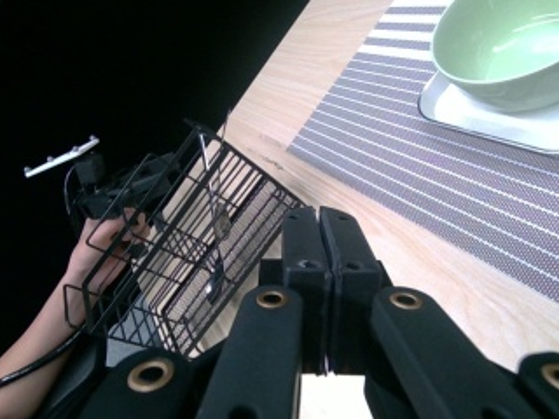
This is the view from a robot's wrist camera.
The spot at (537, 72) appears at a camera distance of 230 mm.
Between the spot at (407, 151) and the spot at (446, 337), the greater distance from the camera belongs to the spot at (407, 151).
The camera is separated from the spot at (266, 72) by 609 mm.
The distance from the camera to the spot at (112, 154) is 1139 mm.
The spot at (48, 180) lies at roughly 1086 mm from the camera.
